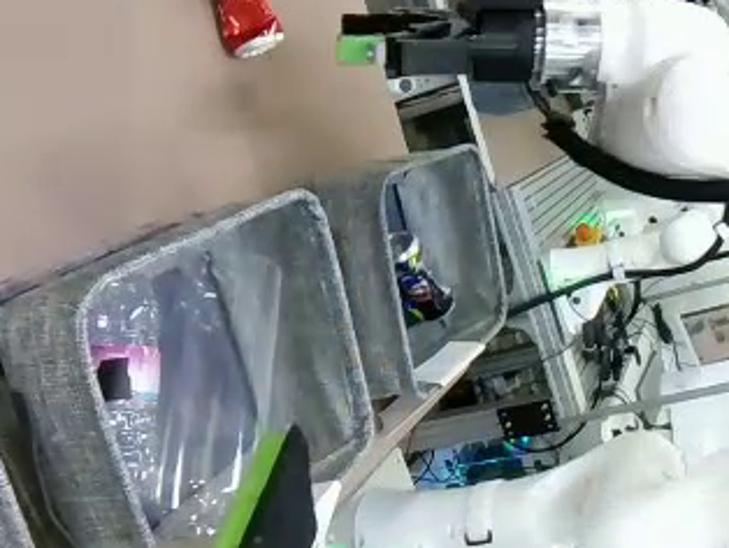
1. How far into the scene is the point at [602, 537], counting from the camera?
826 millimeters
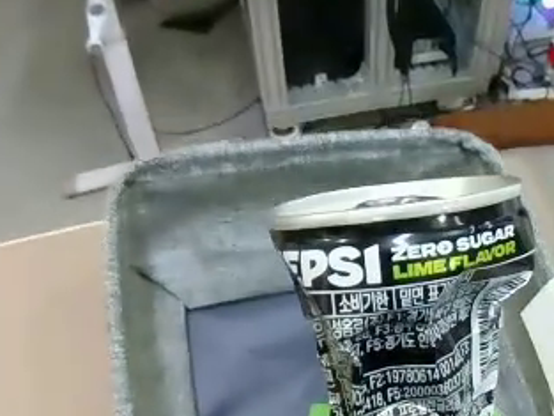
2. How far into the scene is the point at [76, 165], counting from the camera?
1791 millimeters
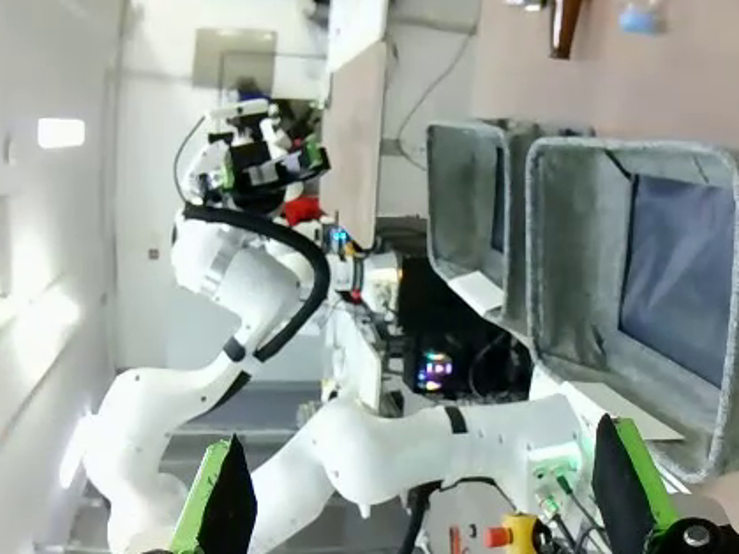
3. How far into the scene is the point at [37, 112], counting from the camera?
3443 millimeters
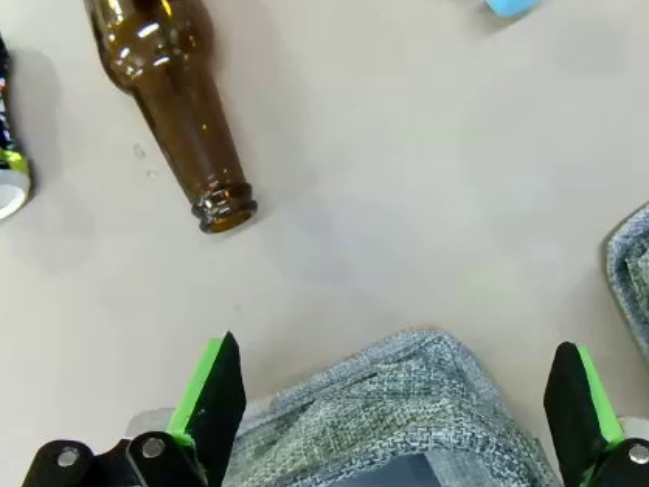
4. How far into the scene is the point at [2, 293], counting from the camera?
287 millimeters
